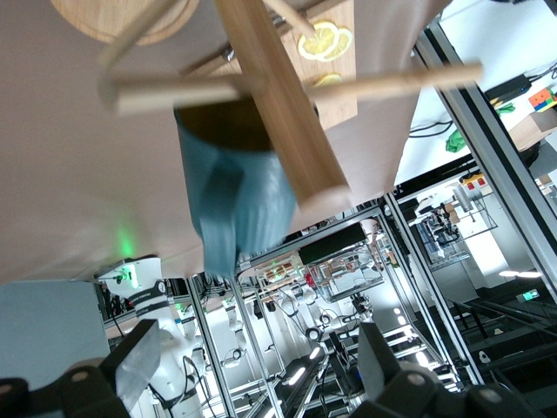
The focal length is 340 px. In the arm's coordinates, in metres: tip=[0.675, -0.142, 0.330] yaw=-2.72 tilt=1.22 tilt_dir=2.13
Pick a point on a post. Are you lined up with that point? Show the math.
Post: at (278, 96)
Spot straight below the gripper: (225, 246)
Offset right in the image ≈ 0.050 m
Offset up in the image ≈ 0.045 m
Image right, in the arm's axes = (cos(yaw), sin(yaw)) = (cos(-2.72), sin(-2.72)) = (-0.912, -0.409)
Image up, in the arm's axes = (-sin(yaw), cos(yaw)) = (0.409, -0.912)
Move = offset right × image right + offset up × image up = 0.050 × (-0.912, -0.409) + 0.045 × (0.409, -0.912) = (-0.027, -0.061) m
Target = tip + move = (0.675, -0.142) + (-0.027, -0.061) = (0.648, -0.203) m
Distance to move = √((-0.027)² + (-0.061)²) = 0.067 m
Lined up (within 0.02 m)? 0.067 ≥ 0.02, so no
